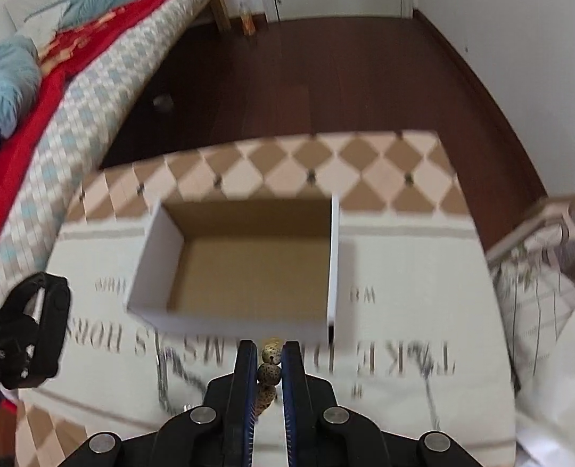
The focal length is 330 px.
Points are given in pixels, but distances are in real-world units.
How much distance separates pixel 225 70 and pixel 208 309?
58.98 inches

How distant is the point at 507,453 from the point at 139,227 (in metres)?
0.494

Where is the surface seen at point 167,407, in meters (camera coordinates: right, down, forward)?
(-0.115, 0.166, 0.269)

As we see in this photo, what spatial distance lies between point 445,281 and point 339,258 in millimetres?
115

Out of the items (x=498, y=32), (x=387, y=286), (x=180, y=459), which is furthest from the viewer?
(x=498, y=32)

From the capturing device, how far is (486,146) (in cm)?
101.9

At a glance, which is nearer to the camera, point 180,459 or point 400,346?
point 180,459

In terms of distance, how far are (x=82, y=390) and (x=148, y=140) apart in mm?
1172

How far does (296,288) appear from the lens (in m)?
0.322

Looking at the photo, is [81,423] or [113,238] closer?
[81,423]

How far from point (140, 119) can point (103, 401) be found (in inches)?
54.54

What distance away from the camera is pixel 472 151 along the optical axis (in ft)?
3.313

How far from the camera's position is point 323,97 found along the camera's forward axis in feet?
4.076

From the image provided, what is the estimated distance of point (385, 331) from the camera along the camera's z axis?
28.9 cm

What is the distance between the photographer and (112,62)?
72.7cm

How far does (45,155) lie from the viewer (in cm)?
52.1

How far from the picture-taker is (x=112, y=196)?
17.32 inches

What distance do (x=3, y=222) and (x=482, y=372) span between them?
2.380ft

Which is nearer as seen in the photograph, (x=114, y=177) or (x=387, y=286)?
(x=387, y=286)

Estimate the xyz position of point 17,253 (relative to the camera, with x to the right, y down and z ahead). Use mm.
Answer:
(-444, 21, 408)

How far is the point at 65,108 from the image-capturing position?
1.974 feet

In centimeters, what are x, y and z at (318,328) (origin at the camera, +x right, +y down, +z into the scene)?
(2.4, 7.2, 24.3)

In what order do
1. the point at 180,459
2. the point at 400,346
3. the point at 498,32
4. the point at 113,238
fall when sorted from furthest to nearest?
the point at 498,32
the point at 113,238
the point at 400,346
the point at 180,459
